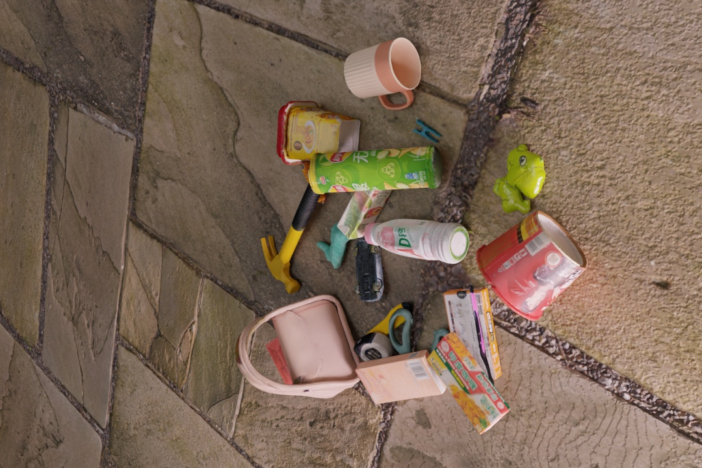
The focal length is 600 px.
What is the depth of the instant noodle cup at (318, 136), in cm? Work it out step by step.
Edge pixels: (277, 132), (359, 132)
Physical size parallel to the image plane ≈ 15.1 cm
Size in the image = 359 - 277 = 82 px
Depth = focal length × physical size / size in the image = 600 × 15.1 / 82 = 110.5 cm
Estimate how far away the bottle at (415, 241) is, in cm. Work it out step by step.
Edge pixels: (362, 234), (469, 245)
Physical size parallel to the image plane ≈ 18.5 cm
Size in the image = √((469 - 362)² + (245 - 234)²) = 108 px
Depth = focal length × physical size / size in the image = 600 × 18.5 / 108 = 102.8 cm
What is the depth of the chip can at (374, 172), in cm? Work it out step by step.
Edge pixels: (308, 173), (441, 166)
Physical size parallel to the image plane ≈ 22.5 cm
Size in the image = √((441 - 308)² + (173 - 166)²) = 133 px
Depth = focal length × physical size / size in the image = 600 × 22.5 / 133 = 101.5 cm
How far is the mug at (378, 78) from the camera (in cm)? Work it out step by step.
Edge pixels: (343, 73), (421, 73)
Physical size parallel to the image plane ≈ 13.1 cm
Size in the image = 421 - 343 = 78 px
Depth = focal length × physical size / size in the image = 600 × 13.1 / 78 = 100.8 cm
